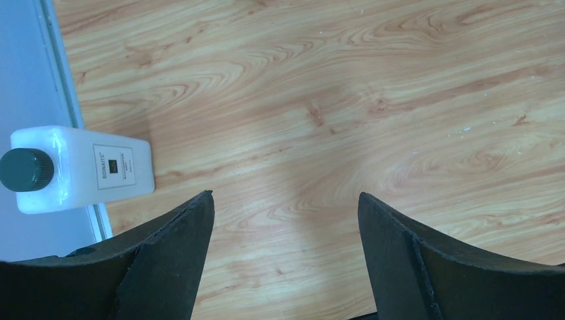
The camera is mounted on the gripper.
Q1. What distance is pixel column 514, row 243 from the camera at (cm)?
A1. 39.2 centimetres

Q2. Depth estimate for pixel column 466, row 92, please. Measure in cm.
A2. 39.6 centimetres

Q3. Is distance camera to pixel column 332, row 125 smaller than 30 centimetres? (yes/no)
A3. no

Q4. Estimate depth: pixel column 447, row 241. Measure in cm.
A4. 8.6 centimetres

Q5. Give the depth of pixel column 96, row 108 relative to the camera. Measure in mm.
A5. 409 millimetres

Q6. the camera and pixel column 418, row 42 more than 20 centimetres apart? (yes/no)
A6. yes

